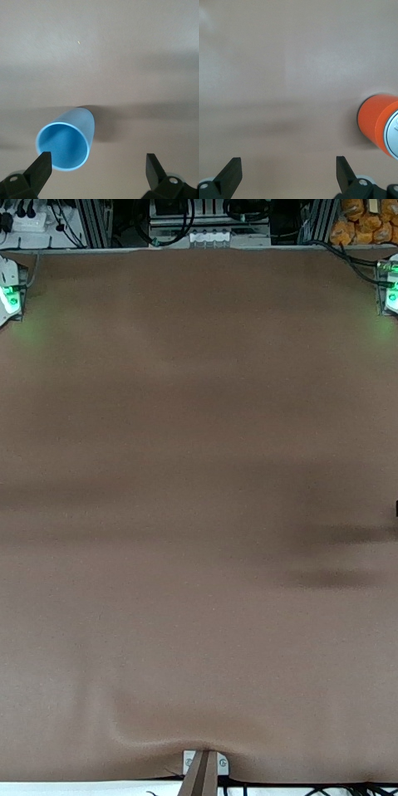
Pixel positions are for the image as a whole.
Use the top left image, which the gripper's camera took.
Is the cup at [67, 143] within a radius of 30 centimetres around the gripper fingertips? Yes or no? Yes
